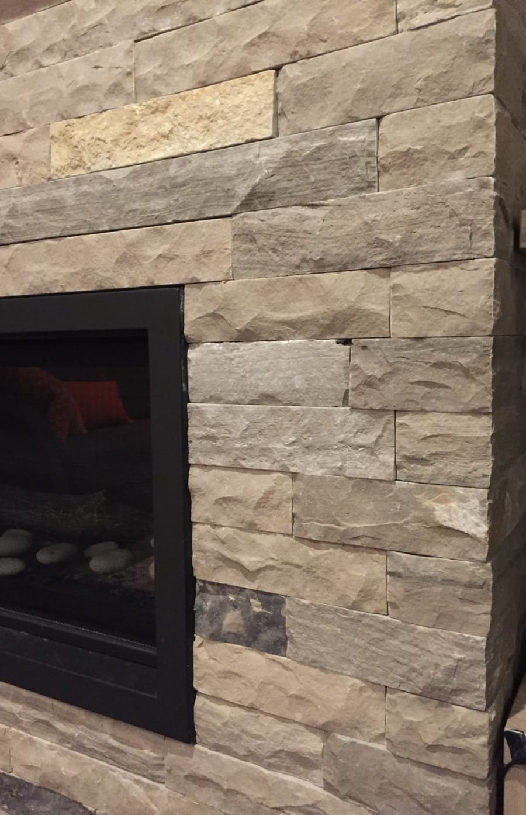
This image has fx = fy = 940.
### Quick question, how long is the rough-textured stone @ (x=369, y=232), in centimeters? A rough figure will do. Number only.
34

